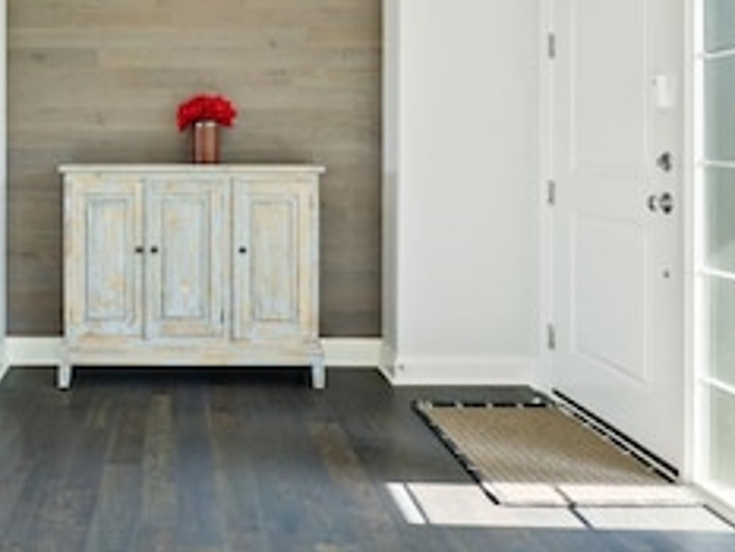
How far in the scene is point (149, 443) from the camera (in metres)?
3.64

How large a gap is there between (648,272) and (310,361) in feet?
4.86

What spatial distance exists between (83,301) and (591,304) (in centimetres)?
207

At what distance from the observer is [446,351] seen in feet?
15.4

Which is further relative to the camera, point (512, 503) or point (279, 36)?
point (279, 36)

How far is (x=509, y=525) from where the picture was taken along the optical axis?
308cm

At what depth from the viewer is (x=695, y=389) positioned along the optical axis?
11.3 feet

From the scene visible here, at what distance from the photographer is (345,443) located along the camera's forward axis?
12.4ft

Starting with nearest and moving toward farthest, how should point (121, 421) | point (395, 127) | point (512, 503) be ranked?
1. point (512, 503)
2. point (121, 421)
3. point (395, 127)

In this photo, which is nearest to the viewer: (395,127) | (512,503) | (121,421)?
(512,503)

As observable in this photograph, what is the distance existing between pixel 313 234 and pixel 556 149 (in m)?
1.08

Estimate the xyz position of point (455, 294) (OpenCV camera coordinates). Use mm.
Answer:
(365, 67, 4667)

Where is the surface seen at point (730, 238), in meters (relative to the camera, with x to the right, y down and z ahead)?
(1.06, -0.14, 3.28)

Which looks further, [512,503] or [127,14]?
[127,14]

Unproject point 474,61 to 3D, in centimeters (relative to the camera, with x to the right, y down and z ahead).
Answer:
(46, -97, 453)

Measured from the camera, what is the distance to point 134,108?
461 cm

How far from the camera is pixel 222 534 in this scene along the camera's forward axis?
286 cm

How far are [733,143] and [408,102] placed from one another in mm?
1621

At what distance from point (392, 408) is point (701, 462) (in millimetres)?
1234

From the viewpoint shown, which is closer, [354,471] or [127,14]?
[354,471]

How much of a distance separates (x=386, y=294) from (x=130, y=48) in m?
1.69

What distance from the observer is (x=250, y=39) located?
15.3ft

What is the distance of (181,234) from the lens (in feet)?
14.1
